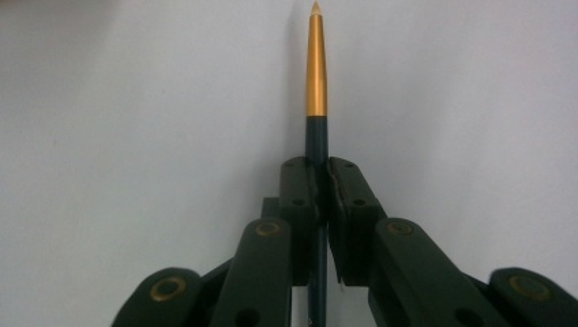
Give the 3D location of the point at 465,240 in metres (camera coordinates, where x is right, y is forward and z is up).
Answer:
(0.073, 0.121, -0.032)

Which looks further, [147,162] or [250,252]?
[147,162]

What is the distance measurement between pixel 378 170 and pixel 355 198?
48 mm

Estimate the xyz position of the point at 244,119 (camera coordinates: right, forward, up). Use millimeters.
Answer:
(-17, 110, 16)

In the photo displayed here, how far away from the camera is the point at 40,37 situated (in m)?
0.10

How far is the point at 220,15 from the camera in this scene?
0.356ft

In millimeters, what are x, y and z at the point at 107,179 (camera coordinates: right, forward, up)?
(-64, 103, -5)

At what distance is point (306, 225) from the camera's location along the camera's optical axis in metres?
0.07

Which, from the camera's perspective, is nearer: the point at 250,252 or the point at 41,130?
the point at 250,252

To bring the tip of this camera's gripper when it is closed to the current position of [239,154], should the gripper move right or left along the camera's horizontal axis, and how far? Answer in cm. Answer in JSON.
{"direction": "left", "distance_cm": 2.8}

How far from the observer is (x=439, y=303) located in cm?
4.5

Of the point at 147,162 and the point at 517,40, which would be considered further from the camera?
the point at 517,40

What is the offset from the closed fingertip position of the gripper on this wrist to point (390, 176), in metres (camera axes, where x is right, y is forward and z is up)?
(0.031, 0.004, 0.002)

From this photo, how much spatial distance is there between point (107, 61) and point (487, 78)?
0.488ft

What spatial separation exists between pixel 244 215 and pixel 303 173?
35 mm

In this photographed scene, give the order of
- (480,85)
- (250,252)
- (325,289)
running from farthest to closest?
(480,85) → (325,289) → (250,252)

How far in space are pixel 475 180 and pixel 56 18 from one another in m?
0.17

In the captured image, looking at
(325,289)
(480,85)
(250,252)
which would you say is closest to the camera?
(250,252)

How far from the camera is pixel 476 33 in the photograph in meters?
0.12

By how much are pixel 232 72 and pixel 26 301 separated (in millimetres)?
106

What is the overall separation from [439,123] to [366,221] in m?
0.07

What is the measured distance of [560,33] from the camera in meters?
0.13

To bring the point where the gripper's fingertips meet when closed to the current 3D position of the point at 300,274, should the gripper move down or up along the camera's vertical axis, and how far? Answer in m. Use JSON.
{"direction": "down", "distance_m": 0.021}

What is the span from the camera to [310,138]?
0.10m

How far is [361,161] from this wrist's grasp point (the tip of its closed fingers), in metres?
0.02

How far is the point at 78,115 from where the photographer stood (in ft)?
0.34

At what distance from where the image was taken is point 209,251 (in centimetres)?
10.8
